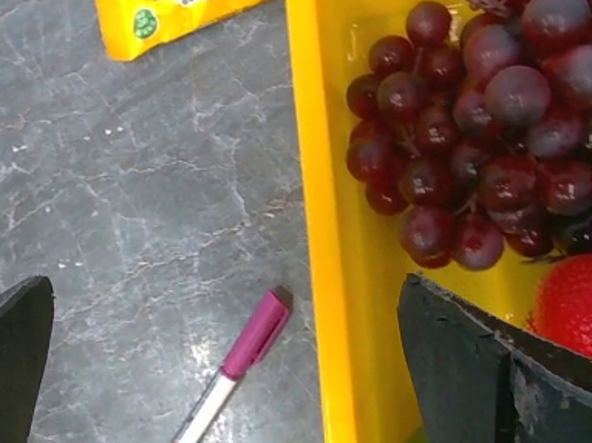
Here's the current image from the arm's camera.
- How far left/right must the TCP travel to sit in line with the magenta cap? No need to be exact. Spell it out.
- right: twenty-one millimetres
